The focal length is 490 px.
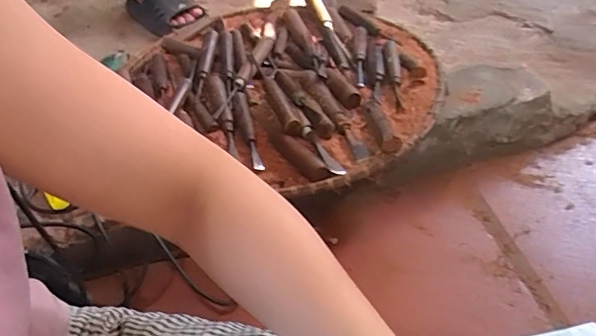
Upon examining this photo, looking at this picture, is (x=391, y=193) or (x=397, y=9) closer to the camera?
(x=391, y=193)

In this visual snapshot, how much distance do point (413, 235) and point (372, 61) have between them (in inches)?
11.14

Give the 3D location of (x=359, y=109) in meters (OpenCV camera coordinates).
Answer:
(0.086, -0.081, 0.708)

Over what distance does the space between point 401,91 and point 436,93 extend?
51mm

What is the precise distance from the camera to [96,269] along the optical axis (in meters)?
0.639

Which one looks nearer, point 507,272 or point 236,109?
point 507,272

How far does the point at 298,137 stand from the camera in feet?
2.194

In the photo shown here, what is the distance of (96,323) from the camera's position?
0.384 meters

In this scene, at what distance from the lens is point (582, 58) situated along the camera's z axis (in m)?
0.952

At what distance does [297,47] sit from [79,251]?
485mm

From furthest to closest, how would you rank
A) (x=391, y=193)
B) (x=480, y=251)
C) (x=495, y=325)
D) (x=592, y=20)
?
(x=592, y=20)
(x=391, y=193)
(x=480, y=251)
(x=495, y=325)

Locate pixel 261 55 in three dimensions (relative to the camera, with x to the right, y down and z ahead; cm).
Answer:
(-6.1, -18.0, 80.7)

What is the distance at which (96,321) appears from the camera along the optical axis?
386 mm

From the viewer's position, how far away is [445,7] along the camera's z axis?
3.538ft

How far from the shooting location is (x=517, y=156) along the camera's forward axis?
0.787 meters

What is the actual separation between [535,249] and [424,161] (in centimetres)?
19.3

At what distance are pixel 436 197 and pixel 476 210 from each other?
2.33 inches

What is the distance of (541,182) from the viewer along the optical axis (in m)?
0.755

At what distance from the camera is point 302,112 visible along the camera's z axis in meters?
0.684

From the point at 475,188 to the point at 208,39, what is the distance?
47.7cm

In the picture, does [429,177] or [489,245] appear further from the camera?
[429,177]

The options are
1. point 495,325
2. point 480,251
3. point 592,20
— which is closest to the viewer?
point 495,325

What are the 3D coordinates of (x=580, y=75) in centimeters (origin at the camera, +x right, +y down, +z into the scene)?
(48.5, -15.5, 89.1)
